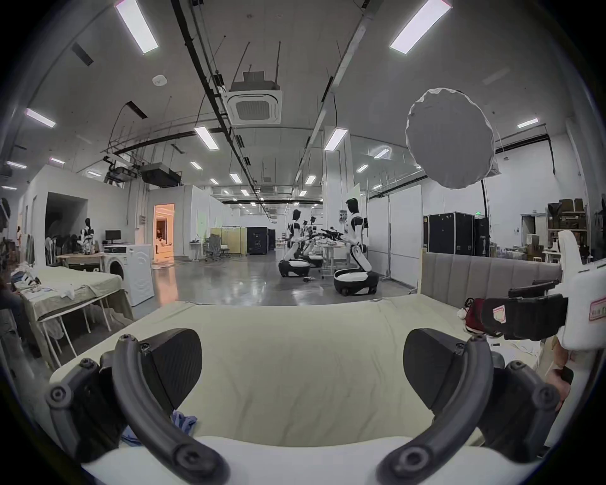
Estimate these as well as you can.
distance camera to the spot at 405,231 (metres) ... 2.94
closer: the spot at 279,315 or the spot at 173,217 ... spot at 279,315
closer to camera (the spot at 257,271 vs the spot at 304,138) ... spot at 257,271
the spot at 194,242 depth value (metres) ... 6.19
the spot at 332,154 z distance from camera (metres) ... 6.14
